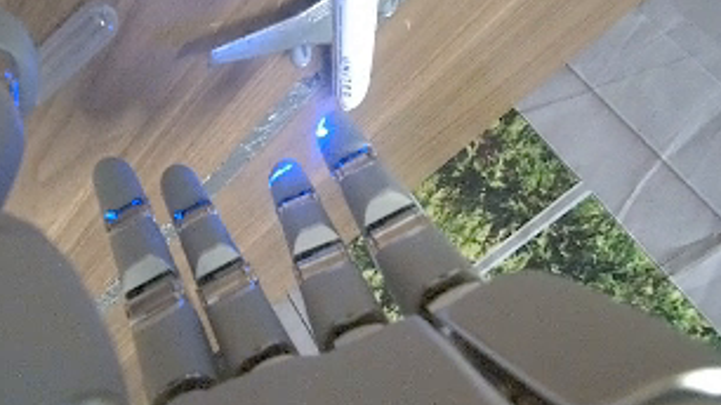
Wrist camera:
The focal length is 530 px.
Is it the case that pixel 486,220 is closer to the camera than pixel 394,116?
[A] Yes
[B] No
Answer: B
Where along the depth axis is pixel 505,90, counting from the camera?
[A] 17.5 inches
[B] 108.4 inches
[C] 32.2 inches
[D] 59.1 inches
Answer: A
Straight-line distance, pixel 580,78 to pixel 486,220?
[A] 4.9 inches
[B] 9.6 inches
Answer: A
